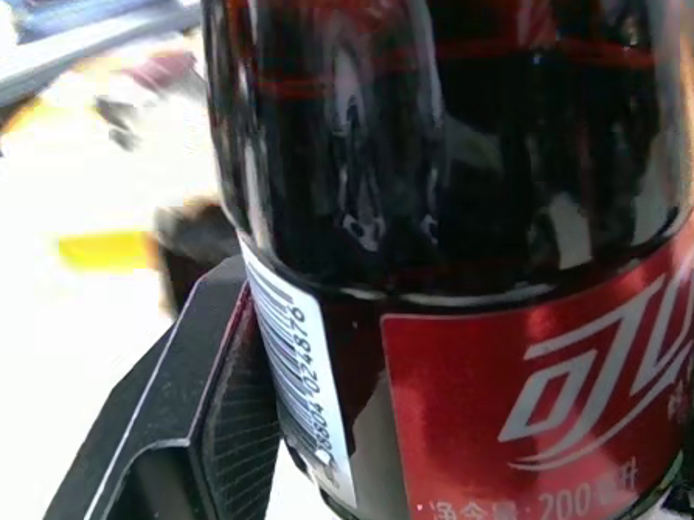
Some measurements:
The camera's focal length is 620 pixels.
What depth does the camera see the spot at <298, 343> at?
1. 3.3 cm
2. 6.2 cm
2
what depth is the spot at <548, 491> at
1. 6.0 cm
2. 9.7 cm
1
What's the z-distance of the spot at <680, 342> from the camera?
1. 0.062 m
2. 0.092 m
1
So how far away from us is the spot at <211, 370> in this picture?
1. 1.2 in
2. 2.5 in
2
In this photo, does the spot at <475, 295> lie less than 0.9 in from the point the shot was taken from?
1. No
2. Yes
1
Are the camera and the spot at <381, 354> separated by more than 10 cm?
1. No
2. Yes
1
